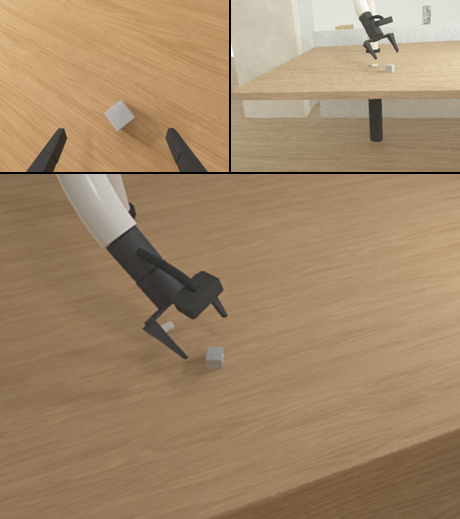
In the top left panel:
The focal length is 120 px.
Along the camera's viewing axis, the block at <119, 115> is 16.4 centimetres out.
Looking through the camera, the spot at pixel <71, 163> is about 19.3 centimetres away.
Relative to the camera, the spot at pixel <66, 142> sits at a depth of 20.1 centimetres.
